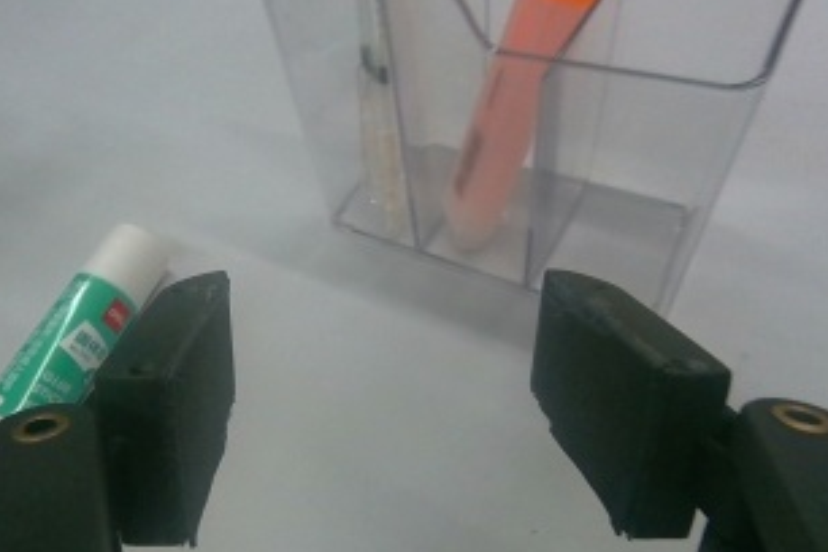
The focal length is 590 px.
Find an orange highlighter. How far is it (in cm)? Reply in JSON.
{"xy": [485, 152], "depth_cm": 16.4}
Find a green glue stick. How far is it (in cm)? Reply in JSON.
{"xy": [63, 353], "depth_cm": 19.5}
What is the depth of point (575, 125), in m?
0.141
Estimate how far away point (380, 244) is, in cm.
22.7
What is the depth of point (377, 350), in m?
0.199
